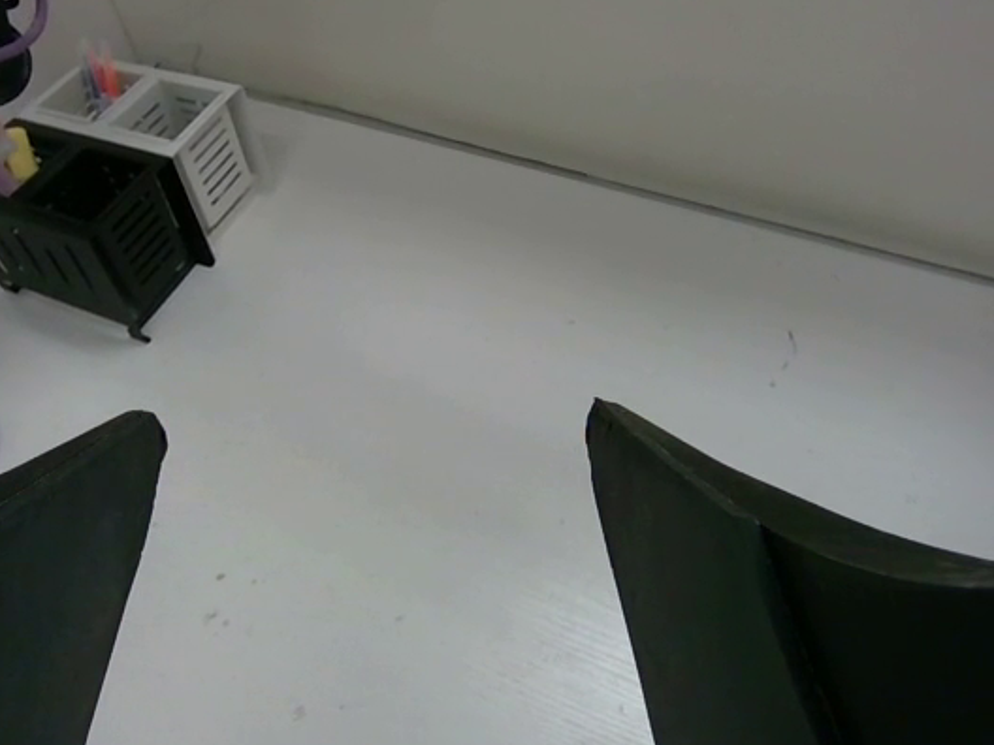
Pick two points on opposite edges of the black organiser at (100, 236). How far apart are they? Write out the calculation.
Physical size ≈ 14.6 cm
Edges: (45, 293), (103, 142)
Apparent size = √((103 − 45)² + (293 − 142)²) = 162 px
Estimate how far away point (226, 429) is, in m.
0.59
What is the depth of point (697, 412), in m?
0.56
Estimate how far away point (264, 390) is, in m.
0.62
